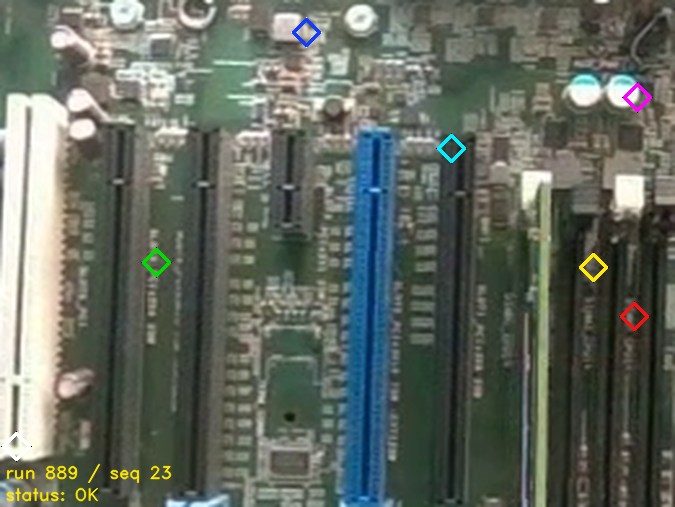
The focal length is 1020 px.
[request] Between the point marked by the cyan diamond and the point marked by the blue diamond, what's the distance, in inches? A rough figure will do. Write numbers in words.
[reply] Two inches
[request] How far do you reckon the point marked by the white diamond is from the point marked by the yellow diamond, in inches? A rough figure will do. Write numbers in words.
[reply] Six inches
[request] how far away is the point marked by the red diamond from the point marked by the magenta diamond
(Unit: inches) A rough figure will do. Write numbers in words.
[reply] Two inches
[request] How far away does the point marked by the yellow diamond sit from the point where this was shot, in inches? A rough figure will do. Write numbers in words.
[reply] Ten inches
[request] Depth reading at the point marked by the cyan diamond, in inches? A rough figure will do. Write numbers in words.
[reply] Ten inches
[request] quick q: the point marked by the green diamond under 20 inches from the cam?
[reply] Yes
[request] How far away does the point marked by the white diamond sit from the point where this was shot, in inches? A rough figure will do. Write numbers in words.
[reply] Ten inches
